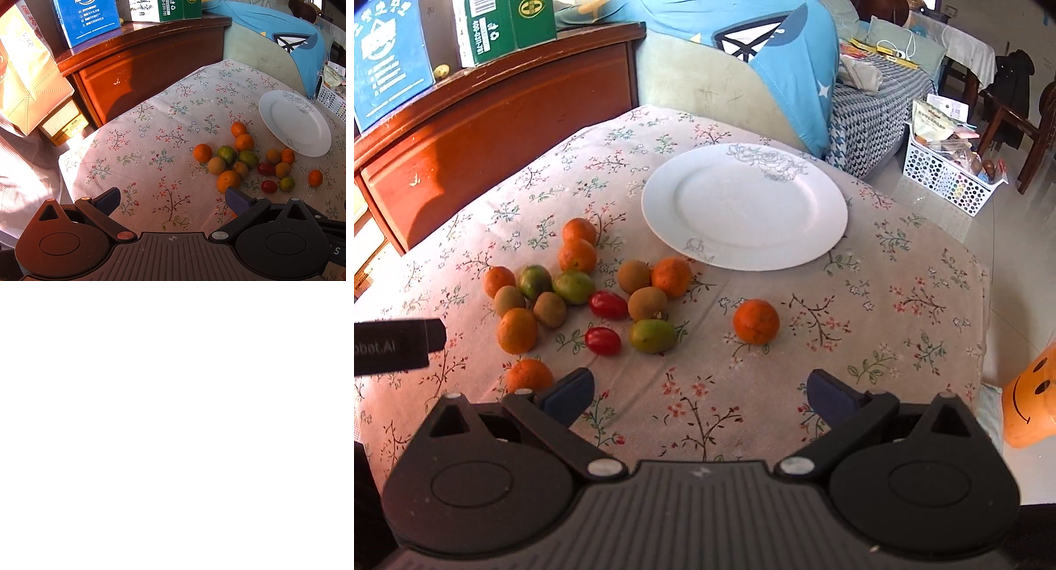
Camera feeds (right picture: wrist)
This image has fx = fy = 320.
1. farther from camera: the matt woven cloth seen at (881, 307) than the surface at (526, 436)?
yes
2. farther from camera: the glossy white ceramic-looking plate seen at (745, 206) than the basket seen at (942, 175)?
no
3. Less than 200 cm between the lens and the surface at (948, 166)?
yes
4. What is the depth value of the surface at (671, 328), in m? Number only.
0.220
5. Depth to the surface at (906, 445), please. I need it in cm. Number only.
5.5
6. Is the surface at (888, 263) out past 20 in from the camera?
no
